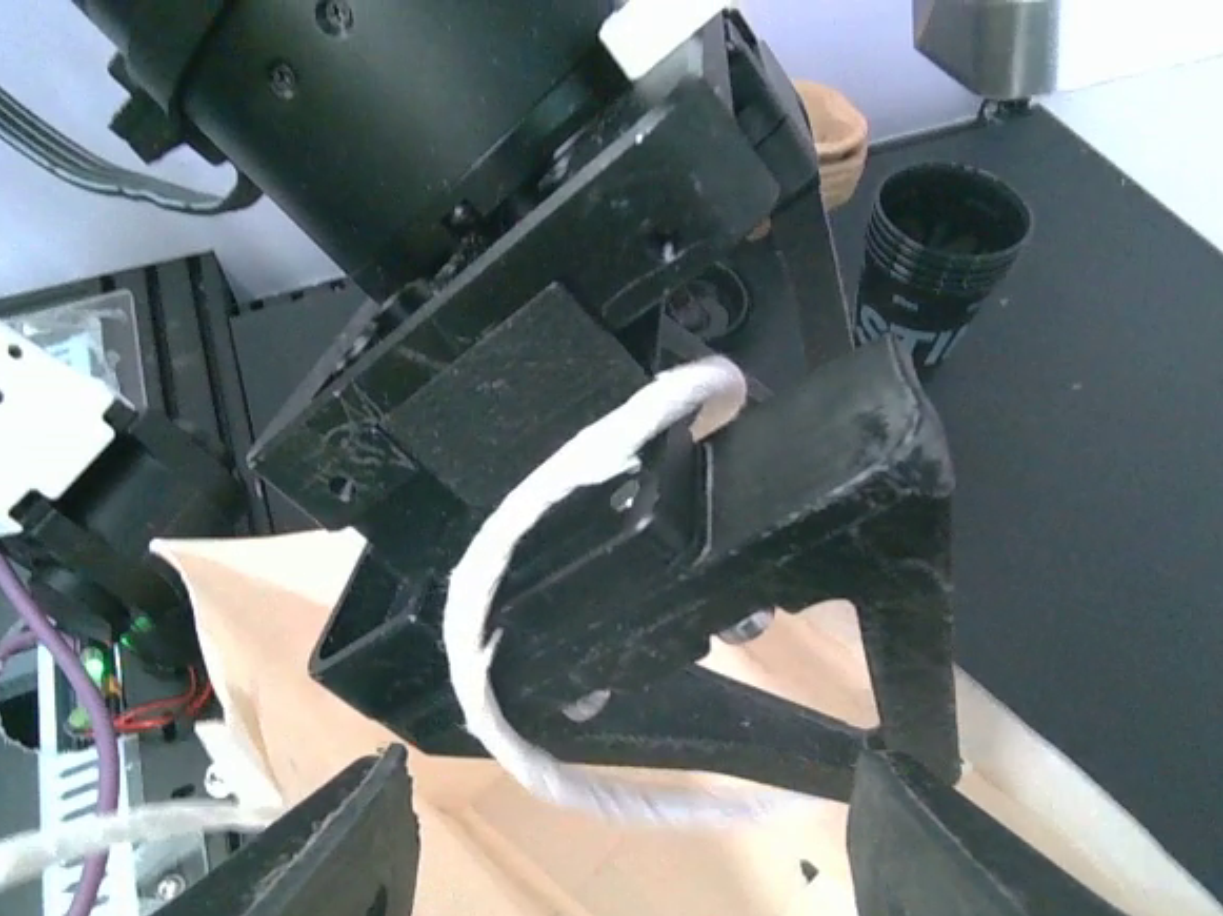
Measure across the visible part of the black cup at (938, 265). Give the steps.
Real size ≈ 7.9 cm
Edge pixels: (867, 228), (990, 292)
Size in the image = sqrt((990 - 867)^2 + (292 - 228)^2) = 139 px
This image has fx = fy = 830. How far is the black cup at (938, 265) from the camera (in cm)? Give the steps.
Distance = focal length * real size / size in the image = 830 * 7.9 / 139 = 47.2 cm
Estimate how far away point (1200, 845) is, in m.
0.386
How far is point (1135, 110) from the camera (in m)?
0.678
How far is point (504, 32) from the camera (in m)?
0.087
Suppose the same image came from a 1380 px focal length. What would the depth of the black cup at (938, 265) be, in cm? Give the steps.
Distance = focal length * real size / size in the image = 1380 * 7.9 / 139 = 78.4 cm
